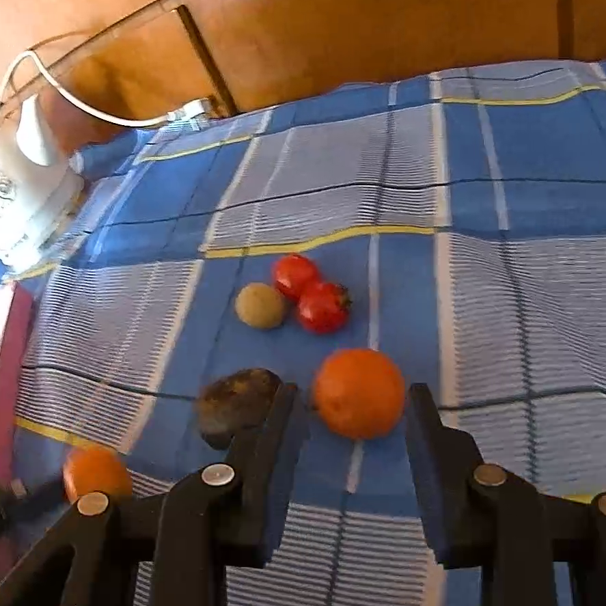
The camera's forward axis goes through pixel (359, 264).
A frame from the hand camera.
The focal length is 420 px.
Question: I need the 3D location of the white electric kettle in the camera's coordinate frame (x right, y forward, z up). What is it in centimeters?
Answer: (-36.2, 32.7, 9.9)

